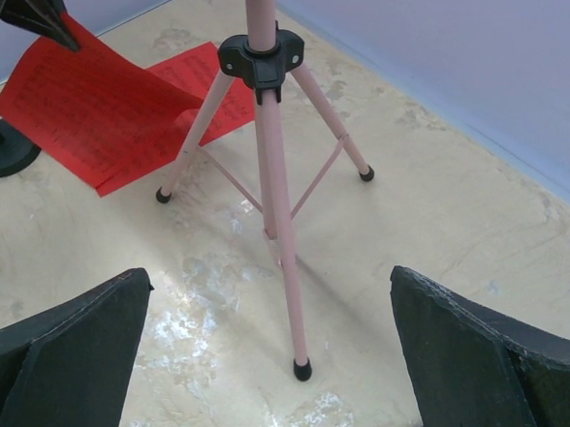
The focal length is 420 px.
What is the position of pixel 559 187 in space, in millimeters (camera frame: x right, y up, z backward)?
(380, 36, -591)

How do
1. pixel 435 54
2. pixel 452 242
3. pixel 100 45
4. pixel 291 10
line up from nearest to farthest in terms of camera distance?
pixel 100 45
pixel 452 242
pixel 435 54
pixel 291 10

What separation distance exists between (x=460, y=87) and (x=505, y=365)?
0.65 m

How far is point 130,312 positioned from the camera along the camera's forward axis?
126 millimetres

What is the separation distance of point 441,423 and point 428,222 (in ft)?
1.59

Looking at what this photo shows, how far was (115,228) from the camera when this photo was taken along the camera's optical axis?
0.56 metres

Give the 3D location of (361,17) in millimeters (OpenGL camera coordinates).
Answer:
(127, 329, -719)

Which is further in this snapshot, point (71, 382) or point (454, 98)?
point (454, 98)

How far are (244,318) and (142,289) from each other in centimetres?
36.7

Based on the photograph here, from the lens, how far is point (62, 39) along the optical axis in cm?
45.1

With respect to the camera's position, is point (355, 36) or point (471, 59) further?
point (355, 36)

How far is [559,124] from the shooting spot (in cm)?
56.8

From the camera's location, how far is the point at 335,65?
2.383 ft

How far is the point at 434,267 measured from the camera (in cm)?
52.8

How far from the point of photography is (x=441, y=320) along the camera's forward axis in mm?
105

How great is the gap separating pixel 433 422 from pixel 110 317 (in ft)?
0.30

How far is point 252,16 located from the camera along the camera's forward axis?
274 mm

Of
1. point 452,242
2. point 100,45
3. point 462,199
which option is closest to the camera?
point 100,45

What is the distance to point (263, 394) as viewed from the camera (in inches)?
17.60

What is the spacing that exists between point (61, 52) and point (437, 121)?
0.53m

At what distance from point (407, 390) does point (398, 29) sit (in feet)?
1.75

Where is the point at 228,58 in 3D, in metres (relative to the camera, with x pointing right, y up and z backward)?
(-0.041, 0.112, -0.306)

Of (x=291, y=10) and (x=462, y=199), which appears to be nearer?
(x=462, y=199)
